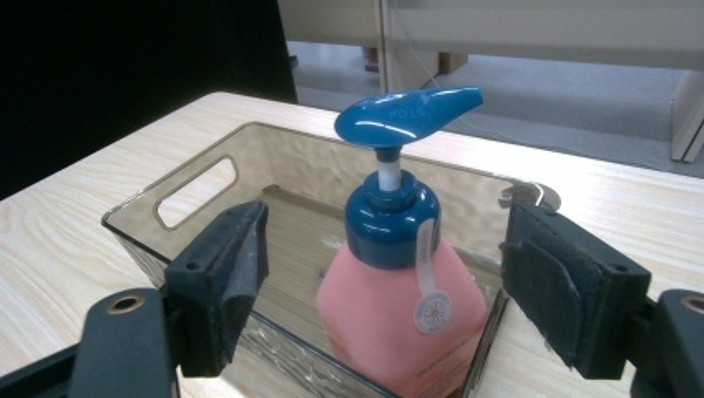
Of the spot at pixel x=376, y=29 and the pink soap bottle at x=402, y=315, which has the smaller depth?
The pink soap bottle at x=402, y=315.

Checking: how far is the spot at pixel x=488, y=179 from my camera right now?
Approximately 23.8 cm.

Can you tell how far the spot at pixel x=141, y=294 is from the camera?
Approximately 6.2 cm.

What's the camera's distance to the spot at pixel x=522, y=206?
Approximately 9.2 cm.

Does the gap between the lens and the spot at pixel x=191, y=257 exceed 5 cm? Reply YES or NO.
YES.

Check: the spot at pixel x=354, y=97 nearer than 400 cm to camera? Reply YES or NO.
YES.

